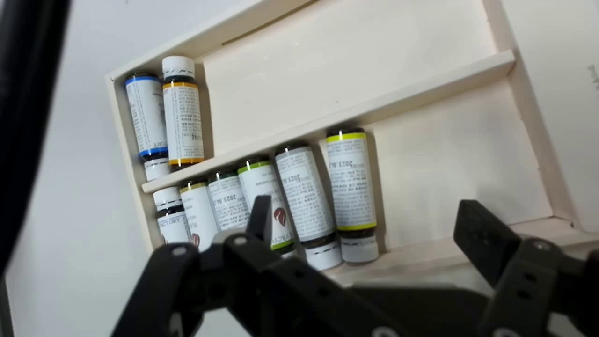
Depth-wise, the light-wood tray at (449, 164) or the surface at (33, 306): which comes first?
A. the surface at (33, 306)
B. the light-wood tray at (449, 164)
B
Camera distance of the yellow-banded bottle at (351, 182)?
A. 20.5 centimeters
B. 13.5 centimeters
A
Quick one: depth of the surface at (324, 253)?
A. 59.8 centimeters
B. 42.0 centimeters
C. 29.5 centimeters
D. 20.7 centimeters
D
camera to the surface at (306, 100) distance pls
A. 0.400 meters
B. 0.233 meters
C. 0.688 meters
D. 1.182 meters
B
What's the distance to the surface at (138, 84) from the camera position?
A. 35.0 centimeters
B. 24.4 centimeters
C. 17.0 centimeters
B
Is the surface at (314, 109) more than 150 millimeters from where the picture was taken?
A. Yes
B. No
A
